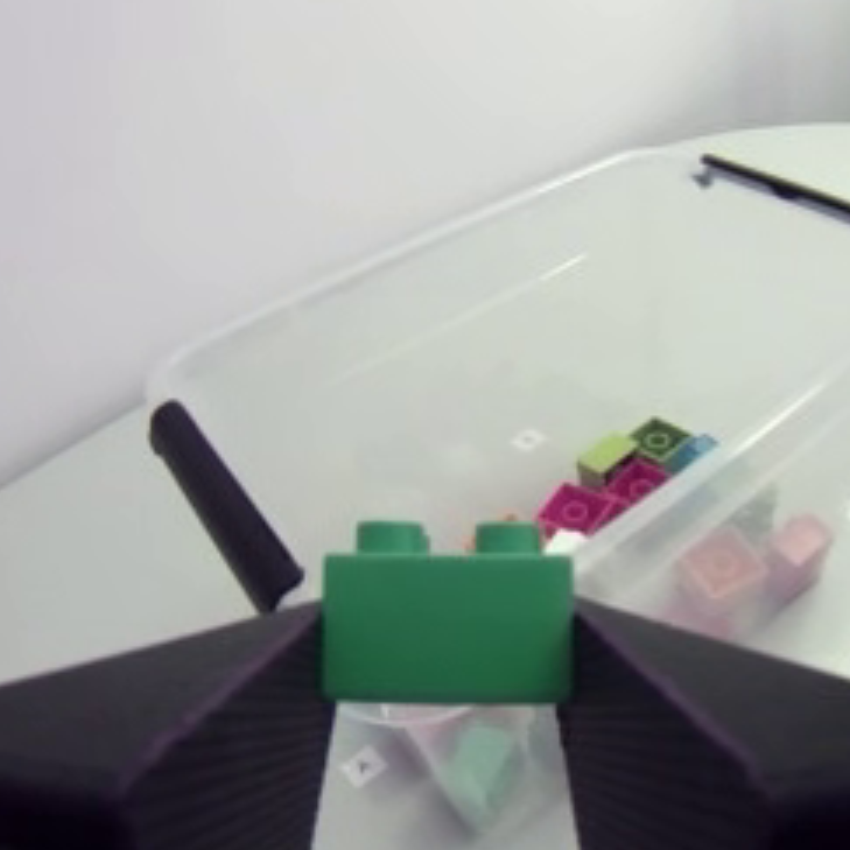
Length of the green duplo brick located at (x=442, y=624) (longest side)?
~1.2 in
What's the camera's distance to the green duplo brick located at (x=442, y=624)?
~3.7 in
